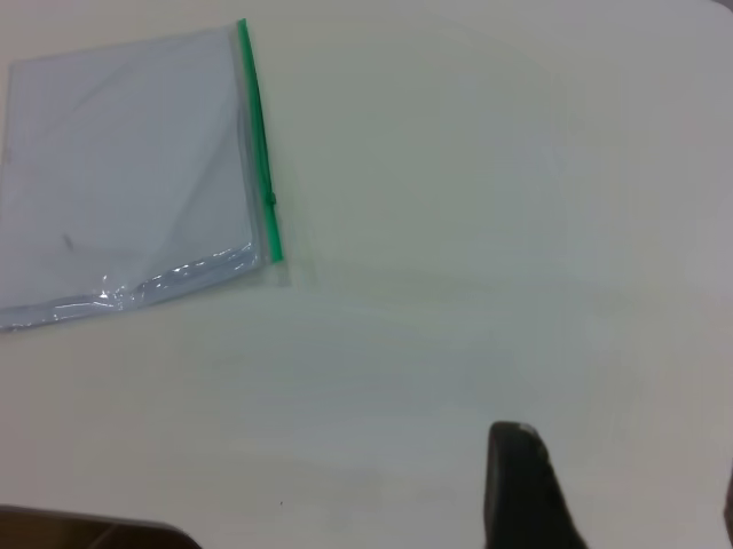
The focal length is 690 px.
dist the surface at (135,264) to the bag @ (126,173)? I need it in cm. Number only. 10.0
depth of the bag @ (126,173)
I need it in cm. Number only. 61.6
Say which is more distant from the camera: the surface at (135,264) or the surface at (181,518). surface at (135,264)
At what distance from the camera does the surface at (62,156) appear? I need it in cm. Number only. 63.0
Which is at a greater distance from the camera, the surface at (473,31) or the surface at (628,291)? surface at (473,31)
